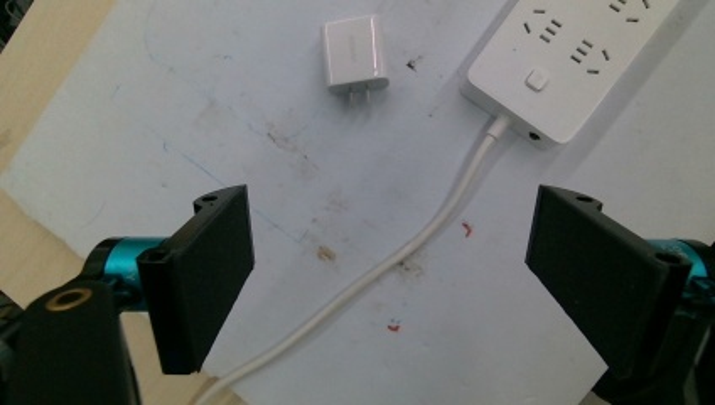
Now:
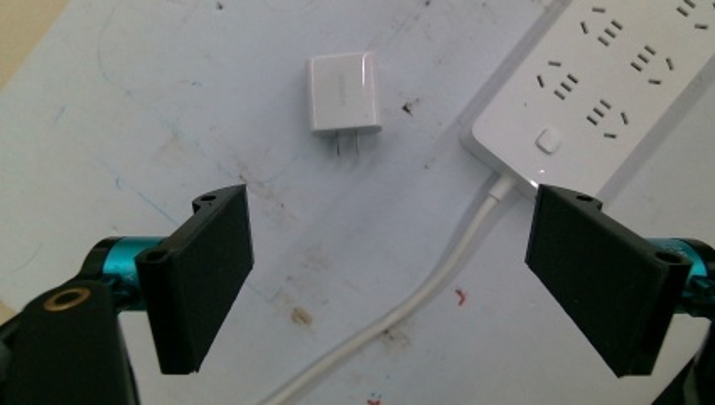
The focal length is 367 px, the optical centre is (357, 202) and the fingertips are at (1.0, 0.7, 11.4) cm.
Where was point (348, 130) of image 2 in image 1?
[360, 84]
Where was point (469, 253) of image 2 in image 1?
[473, 190]
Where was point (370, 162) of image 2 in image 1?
[380, 115]
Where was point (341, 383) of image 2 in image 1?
[364, 311]
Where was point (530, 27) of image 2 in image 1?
out of view
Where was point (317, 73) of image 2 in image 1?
[331, 36]
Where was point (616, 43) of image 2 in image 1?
out of view
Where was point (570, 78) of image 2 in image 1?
[554, 23]
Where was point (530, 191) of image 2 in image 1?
[526, 131]
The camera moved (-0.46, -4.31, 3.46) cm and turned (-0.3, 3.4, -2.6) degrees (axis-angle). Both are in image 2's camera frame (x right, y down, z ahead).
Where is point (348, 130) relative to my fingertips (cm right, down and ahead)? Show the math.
In image 1: (360, 84)
Lens distortion: small
With the camera's turn undone = (360, 84) rotated by (0.3, -3.4, 2.6) degrees = (344, 82)
Parallax in y = 82 - 130 = -48 px
Pixels from centre = 82 - 202 = -120 px
Depth = (focal length × move down - pixels from centre × move ahead) / parallax = (367 × (-4.31) - (-120) × 3.46) / (-48) = (-1581.77 - (-415.2)) / (-48) = -1166.57 / (-48) = 24.3 cm
Right of the camera = (x - centre x) × depth / focal length = (348 - 357) × 24.3 / 367 = -0.6 cm
Down from the camera = (y - centre y) × depth / focal length = (130 - 202) × 24.3 / 367 = -4.8 cm
Offset = (right, down, depth) - fingertips = (-0.6, -4.8, 24.3) - (1.0, 0.7, 11.4) = (-1.6, -5.5, 12.9) cm
Between the fingers? no
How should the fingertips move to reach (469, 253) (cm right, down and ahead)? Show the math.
In image 1: (473, 190)
Lens distortion: small
With the camera's turn undone = (473, 190) rotated by (0.3, -3.4, 2.6) degrees = (450, 193)
Parallax in y = 193 - 253 = -60 px
Pixels from centre = 193 - 202 = -9 px
Depth = (focal length × move down - pixels from centre × move ahead) / parallax = (367 × (-4.31) - (-9) × 3.46) / (-60) = (-1581.77 - (-31.14)) / (-60) = -1550.63 / (-60) = 25.8 cm
Right of the camera = (x - centre x) × depth / focal length = (469 - 357) × 25.8 / 367 = 7.9 cm
Down from the camera = (y - centre y) × depth / focal length = (253 - 202) × 25.8 / 367 = 3.6 cm
Offset = (right, down, depth) - fingertips = (7.9, 3.6, 25.8) - (1.0, 0.7, 11.4) = (6.9, 2.9, 14.4) cm
Between the fingers? no
